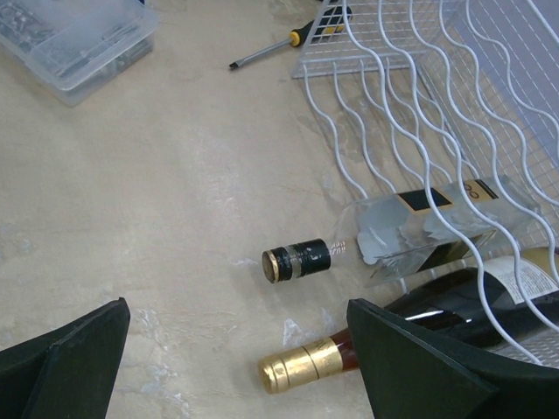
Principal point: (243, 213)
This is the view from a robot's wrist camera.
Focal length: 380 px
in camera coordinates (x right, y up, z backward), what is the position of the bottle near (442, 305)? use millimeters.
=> (169, -79, -322)
